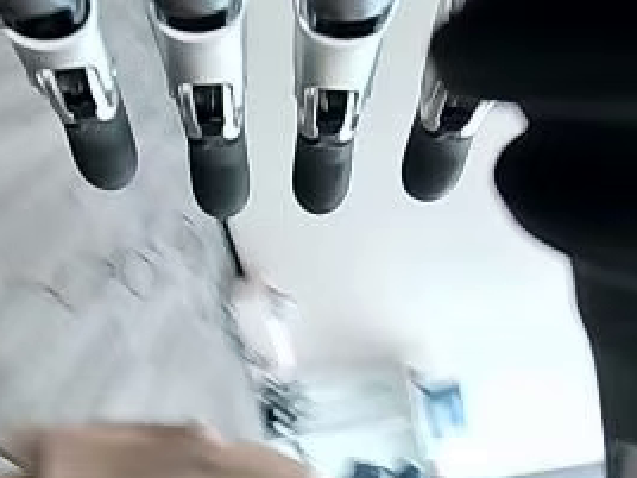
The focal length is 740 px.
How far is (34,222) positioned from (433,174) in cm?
141.4

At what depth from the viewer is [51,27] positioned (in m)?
0.128

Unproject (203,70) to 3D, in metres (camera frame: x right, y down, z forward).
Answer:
(-0.024, -0.034, 0.162)

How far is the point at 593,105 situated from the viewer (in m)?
0.073

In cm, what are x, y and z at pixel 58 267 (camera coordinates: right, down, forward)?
(-53.1, 6.2, 152.4)

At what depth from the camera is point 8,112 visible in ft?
4.859

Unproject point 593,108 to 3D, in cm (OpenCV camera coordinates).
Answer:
(2.6, -1.2, 7.3)

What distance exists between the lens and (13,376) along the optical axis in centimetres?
125.6

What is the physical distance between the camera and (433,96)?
160mm

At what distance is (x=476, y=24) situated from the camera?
0.078 m

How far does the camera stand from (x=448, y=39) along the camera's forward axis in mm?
82

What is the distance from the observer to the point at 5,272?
132.0cm

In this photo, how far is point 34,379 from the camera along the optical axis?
1.325 m
